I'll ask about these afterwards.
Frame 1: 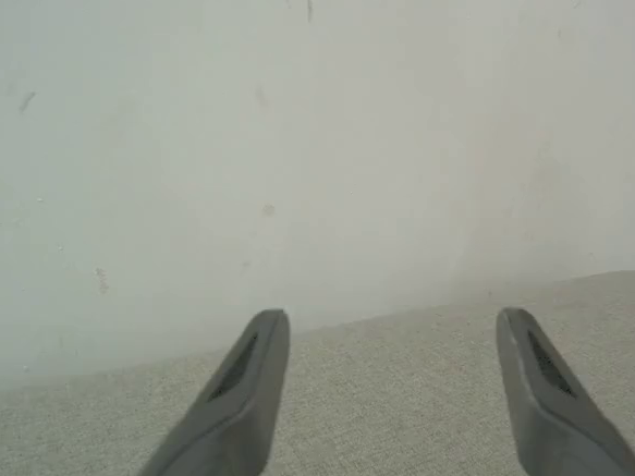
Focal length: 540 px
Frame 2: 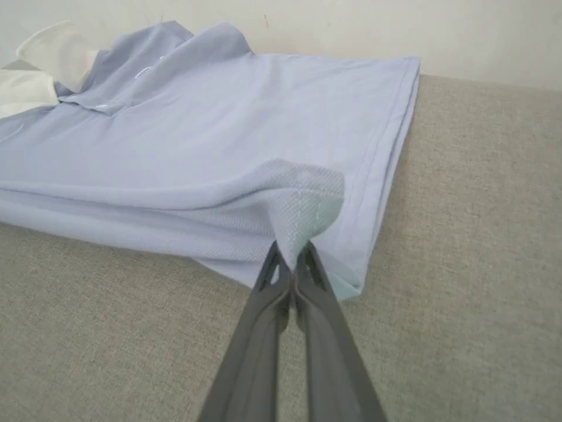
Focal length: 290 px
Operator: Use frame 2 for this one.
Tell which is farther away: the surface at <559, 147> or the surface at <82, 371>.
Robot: The surface at <559, 147>
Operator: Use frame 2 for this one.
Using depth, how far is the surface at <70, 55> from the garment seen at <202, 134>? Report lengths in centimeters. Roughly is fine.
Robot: 22 cm
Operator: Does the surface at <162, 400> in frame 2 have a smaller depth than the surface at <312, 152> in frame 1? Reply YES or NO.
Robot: YES
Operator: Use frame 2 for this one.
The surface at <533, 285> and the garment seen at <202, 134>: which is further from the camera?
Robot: The garment seen at <202, 134>
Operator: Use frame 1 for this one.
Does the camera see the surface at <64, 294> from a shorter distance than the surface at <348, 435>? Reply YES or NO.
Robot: NO
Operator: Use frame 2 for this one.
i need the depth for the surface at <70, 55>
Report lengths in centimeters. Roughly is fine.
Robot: 33 cm
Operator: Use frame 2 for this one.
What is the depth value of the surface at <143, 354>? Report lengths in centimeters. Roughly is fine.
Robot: 17 cm
